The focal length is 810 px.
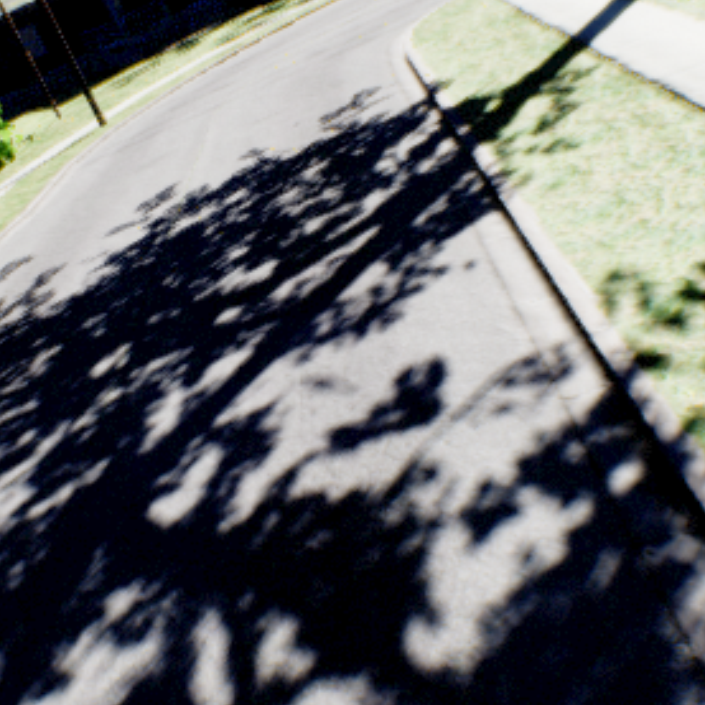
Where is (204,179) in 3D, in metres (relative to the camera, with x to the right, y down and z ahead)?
(-2.61, -3.06, 13.83)

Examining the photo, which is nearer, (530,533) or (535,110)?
(530,533)

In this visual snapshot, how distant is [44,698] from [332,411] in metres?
2.90

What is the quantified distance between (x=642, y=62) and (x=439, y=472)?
705cm

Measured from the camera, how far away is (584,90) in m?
10.3

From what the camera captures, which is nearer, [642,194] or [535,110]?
[642,194]

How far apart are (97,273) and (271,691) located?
828 cm

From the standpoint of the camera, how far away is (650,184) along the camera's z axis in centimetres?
776

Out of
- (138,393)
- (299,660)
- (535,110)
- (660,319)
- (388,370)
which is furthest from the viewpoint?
(535,110)

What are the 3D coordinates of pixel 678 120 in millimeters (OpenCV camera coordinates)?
(3189, -2382, 8642)

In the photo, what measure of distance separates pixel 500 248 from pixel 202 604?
437cm

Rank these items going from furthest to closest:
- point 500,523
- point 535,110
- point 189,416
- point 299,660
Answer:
1. point 535,110
2. point 189,416
3. point 500,523
4. point 299,660

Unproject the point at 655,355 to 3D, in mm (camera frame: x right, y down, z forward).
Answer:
(1913, -35, 5819)

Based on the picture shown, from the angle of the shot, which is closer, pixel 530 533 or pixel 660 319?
pixel 530 533

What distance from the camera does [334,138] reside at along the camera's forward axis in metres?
13.0

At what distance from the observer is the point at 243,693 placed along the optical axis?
15.7 ft

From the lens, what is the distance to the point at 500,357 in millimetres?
6580

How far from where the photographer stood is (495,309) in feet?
23.5

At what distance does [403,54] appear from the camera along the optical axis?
16009 millimetres

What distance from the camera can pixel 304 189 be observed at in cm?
1145

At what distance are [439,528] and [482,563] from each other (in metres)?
0.40

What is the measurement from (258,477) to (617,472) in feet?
8.19

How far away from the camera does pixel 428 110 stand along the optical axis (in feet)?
40.7
